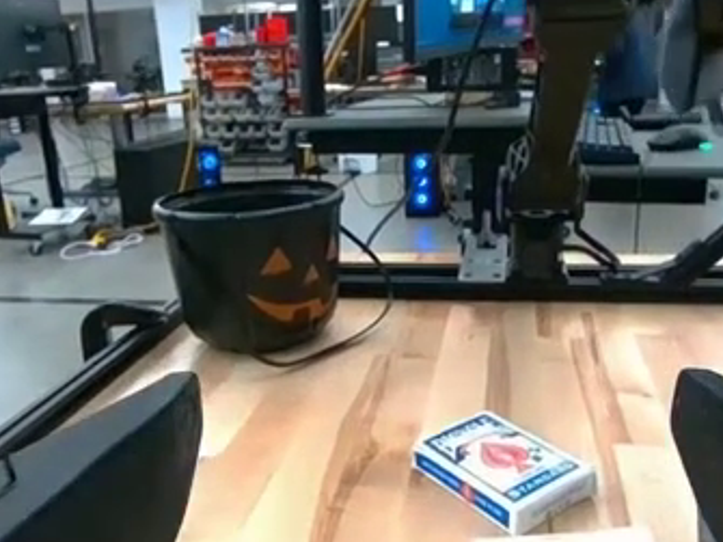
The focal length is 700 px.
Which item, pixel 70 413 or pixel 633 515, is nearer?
pixel 633 515

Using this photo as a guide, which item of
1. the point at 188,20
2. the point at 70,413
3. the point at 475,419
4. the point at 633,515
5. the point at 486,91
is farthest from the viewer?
the point at 188,20

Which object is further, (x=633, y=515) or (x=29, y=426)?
(x=29, y=426)

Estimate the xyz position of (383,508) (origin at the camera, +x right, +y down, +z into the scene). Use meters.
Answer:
(0.014, 0.144, 0.423)

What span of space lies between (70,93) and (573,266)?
3.962 metres

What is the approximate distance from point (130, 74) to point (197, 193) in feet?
16.296

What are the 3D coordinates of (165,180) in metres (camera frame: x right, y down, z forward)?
(-1.258, -0.582, 4.529)

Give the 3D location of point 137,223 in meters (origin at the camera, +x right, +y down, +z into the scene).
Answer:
(-1.400, -0.296, 4.407)

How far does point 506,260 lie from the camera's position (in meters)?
0.810

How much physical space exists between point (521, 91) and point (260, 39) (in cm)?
406.4

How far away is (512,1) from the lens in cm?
137.3

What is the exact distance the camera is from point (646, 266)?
0.754 meters

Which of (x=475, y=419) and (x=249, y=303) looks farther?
(x=249, y=303)

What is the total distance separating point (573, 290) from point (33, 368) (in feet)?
7.932

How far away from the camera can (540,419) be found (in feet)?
1.679

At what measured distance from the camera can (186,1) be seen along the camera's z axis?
5216 mm

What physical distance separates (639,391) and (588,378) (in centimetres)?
4.2

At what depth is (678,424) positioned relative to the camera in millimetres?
104

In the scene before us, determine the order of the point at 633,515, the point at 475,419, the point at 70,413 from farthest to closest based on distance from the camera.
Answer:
the point at 70,413
the point at 475,419
the point at 633,515

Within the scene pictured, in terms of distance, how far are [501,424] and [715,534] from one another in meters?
0.387

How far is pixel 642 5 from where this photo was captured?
0.808 feet

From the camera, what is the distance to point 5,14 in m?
4.097

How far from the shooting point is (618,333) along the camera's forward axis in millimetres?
656
